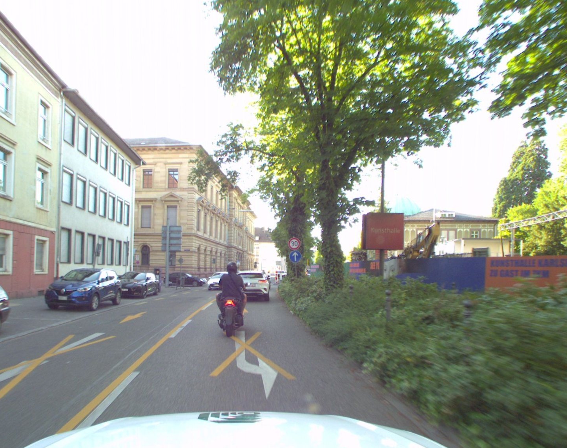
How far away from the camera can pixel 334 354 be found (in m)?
6.84

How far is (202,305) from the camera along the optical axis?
1593cm

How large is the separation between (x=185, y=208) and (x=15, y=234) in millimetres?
30346

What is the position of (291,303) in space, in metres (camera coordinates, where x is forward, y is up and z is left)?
(13.39, -2.79, -0.22)

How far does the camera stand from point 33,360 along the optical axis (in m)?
5.76

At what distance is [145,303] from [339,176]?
11.4 m

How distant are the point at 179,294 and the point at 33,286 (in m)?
9.89

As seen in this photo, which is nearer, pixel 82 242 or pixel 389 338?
pixel 389 338

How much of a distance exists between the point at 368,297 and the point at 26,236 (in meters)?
15.8

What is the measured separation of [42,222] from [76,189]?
452 centimetres

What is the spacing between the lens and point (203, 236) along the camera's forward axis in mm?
48629

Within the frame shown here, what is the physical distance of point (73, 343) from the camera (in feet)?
24.0

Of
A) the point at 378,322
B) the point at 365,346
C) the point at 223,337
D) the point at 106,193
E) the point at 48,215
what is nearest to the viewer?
the point at 365,346

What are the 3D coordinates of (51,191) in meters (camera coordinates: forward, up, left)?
(19.03, 1.79, 12.47)

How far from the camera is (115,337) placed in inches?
325

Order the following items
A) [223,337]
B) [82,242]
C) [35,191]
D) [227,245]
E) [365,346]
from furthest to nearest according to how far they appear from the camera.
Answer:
[227,245] > [82,242] > [35,191] > [223,337] > [365,346]

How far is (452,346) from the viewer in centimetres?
452

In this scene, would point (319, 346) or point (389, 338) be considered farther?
point (319, 346)

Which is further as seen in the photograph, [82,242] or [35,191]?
[82,242]

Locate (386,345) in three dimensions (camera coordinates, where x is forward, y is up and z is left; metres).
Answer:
(5.88, -1.82, -1.51)

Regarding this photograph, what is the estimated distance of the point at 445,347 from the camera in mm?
4759

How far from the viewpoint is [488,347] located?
3.99 m

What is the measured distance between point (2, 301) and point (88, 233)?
55.1ft
